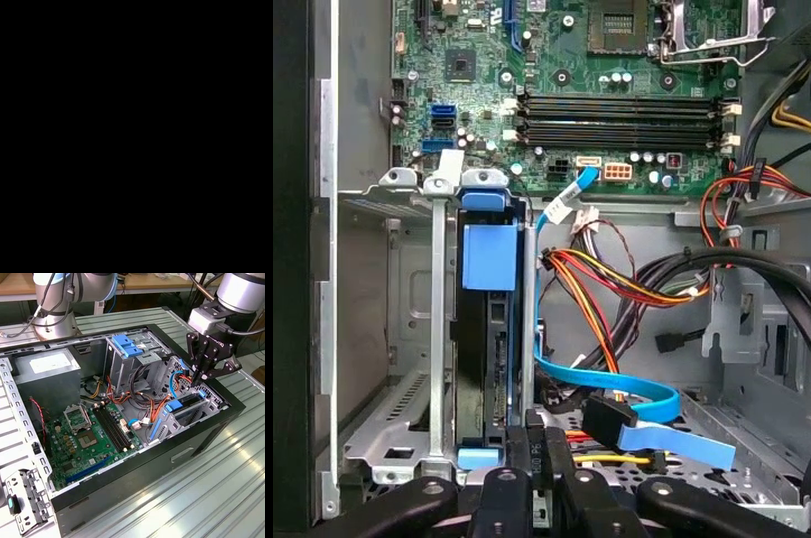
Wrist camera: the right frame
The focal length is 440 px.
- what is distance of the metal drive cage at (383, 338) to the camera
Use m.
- About 0.307 metres from the camera.
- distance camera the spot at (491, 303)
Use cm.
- Its depth is about 18.4 centimetres.
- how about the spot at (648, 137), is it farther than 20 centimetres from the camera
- yes
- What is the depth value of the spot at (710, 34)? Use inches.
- About 12.7 inches.
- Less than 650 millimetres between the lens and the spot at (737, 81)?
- yes
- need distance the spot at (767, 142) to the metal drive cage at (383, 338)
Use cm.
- About 31.5 centimetres, straight-line.
